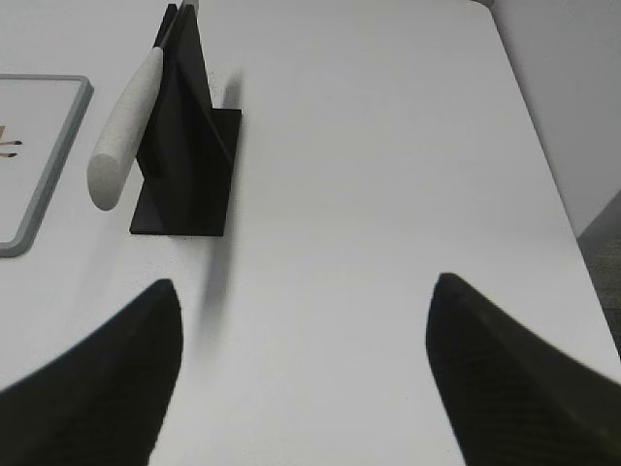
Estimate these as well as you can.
**Question:** How much left-right adjustment before the fingers are lined up with the stand near x=190, y=145?
**Answer:** 9.3 centimetres left

**Question:** Would the hand remain short of the stand near x=190, y=145 following a 10 centimetres forward move along its axis?
**Answer:** yes

